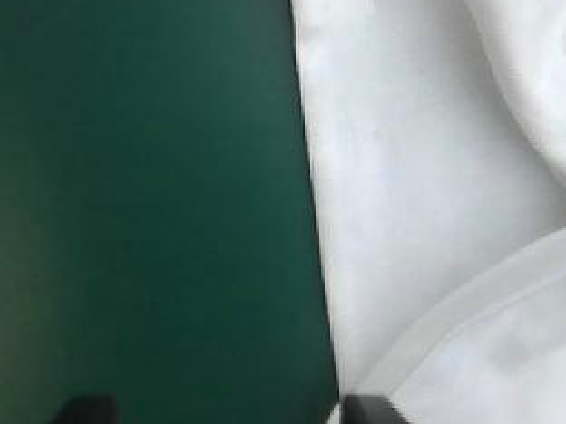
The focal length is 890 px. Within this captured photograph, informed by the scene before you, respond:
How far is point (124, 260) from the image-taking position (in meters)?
0.247

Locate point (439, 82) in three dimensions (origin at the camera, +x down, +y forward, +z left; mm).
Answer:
(-34, 241, -41)

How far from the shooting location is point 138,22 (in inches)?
9.51

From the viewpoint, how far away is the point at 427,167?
0.243 meters

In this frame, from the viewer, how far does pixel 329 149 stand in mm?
243

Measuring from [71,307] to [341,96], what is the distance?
9.5cm

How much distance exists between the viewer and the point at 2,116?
0.244 meters

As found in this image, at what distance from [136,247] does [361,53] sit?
0.081m

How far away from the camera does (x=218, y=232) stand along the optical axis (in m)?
0.246

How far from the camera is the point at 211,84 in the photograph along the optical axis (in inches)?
9.56

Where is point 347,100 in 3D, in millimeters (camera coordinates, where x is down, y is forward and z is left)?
(-30, 242, -17)

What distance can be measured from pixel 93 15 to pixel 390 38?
8.0 centimetres

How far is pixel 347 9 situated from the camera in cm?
24.0

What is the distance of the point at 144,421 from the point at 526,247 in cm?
11.4

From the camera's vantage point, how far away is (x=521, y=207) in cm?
24.3

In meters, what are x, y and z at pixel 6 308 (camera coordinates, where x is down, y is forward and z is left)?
(0.027, 0.249, 0.078)

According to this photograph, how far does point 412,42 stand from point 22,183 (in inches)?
4.44
